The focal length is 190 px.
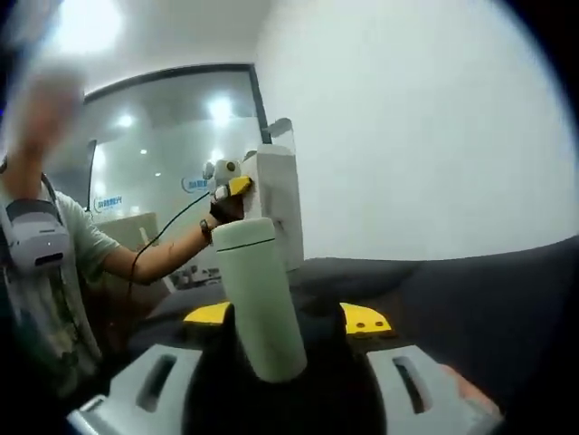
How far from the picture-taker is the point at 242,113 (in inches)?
46.67

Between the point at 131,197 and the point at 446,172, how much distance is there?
4.538ft

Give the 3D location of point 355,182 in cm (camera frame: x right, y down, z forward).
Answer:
(22.2, -11.2, 59.9)

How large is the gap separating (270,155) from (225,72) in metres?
1.507

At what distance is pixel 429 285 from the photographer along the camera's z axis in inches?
9.69

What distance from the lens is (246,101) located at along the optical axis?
1214 millimetres

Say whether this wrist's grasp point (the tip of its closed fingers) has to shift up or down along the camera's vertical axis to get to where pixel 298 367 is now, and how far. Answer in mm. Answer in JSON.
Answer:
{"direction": "down", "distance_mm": 96}

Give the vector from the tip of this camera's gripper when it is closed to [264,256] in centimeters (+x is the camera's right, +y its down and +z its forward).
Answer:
(-3.0, -2.3, 2.5)

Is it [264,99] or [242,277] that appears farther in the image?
[264,99]

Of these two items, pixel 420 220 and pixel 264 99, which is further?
pixel 264 99

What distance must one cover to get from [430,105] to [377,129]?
0.602 ft

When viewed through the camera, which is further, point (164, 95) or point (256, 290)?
point (164, 95)

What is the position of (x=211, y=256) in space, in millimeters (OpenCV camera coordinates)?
(-434, 229, 1005)

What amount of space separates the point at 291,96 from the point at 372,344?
40.89 inches

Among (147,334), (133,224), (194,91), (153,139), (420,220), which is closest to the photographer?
(147,334)

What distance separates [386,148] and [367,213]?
0.699 feet

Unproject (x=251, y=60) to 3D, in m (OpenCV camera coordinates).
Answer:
(-0.326, -1.379, 1.249)

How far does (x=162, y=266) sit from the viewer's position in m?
0.403

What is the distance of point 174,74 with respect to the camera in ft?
3.337

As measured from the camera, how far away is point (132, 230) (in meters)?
0.832

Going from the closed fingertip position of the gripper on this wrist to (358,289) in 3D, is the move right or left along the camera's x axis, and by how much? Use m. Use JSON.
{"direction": "right", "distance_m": 0.132}

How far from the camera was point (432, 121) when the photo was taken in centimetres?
30.1

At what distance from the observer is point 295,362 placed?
147mm

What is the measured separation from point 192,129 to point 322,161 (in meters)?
0.889

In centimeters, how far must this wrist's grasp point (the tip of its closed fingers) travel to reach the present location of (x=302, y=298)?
28.1

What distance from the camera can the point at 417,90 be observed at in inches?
11.99

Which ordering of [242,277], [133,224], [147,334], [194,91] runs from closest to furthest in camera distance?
[242,277] < [147,334] < [133,224] < [194,91]
